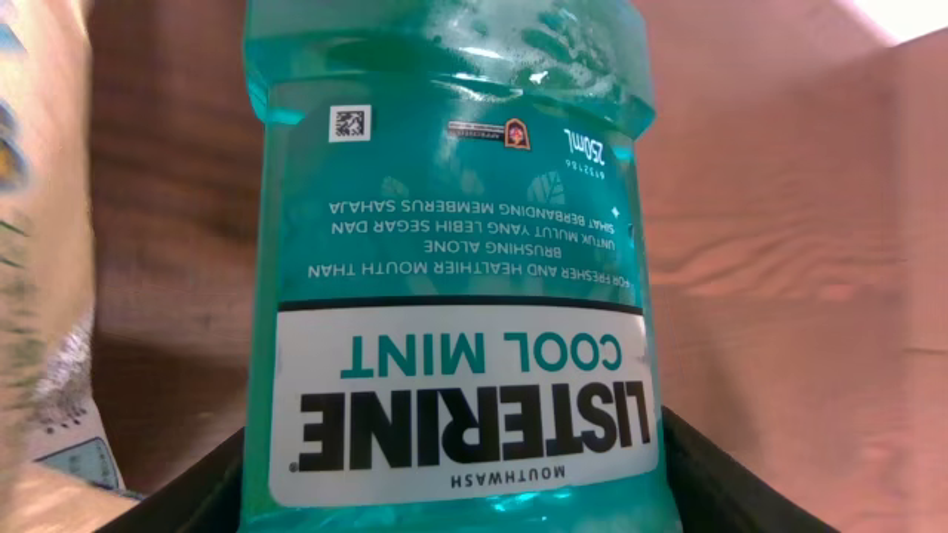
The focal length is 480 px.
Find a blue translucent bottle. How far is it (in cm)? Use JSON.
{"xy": [455, 413], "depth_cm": 6.2}
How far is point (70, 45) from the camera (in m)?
0.16
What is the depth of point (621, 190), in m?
0.08
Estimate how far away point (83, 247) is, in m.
0.16
